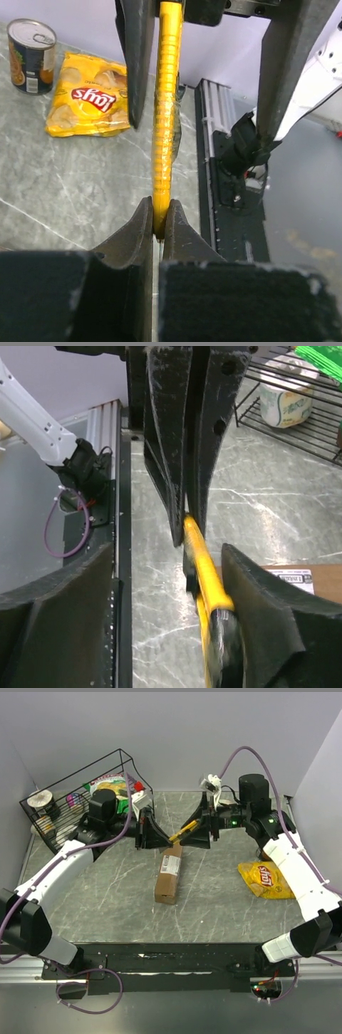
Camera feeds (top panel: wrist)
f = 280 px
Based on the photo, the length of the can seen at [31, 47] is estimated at 12.5 centimeters.
